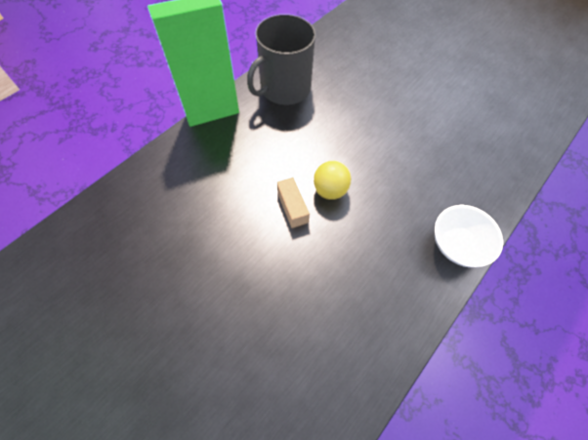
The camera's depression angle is 63 deg.
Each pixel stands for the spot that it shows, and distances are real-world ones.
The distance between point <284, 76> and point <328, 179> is 199 mm.
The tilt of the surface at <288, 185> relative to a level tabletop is 0 deg.
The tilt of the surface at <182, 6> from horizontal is 0 deg.
